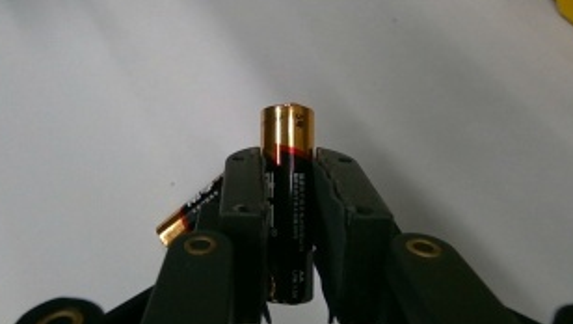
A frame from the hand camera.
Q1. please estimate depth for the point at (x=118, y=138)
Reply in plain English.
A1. The depth is 18.8 cm.

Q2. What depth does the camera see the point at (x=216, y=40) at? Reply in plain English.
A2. Looks like 19.5 cm.

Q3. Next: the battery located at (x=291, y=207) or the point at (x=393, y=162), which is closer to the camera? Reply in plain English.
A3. the battery located at (x=291, y=207)

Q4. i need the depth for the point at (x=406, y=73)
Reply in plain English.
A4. Somewhere near 17.9 cm.

